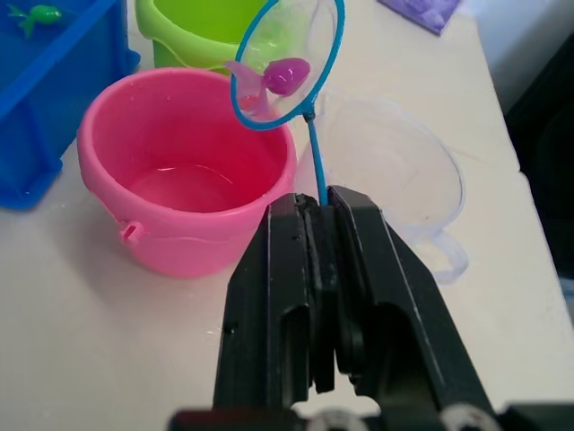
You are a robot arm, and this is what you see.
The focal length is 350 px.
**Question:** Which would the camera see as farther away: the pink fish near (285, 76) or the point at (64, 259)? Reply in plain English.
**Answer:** The point at (64, 259), by depth.

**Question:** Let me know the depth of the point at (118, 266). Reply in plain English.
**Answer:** It's about 0.231 meters away.

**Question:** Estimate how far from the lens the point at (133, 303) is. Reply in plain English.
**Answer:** It's roughly 0.221 meters from the lens.

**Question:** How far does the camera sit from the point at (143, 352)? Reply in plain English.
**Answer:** The camera is 0.208 meters from the point at (143, 352).

